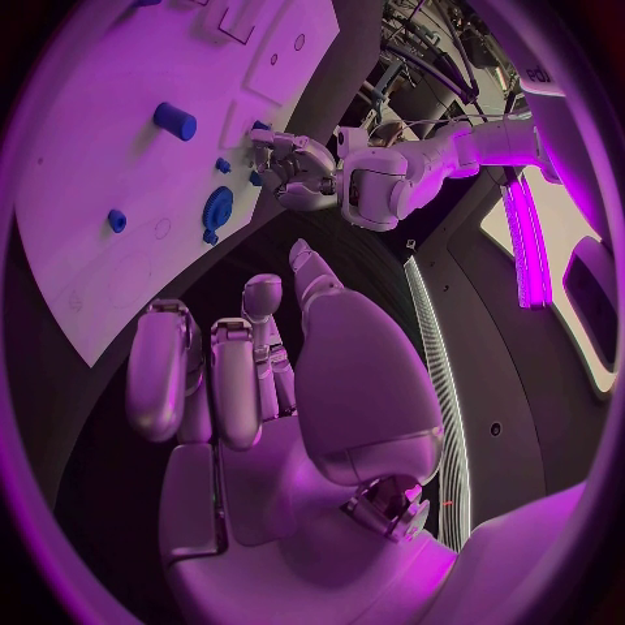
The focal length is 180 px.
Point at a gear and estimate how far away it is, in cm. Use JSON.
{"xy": [219, 205], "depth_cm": 22.3}
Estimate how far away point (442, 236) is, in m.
2.043
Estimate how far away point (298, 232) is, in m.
1.298
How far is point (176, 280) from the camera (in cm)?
25.0
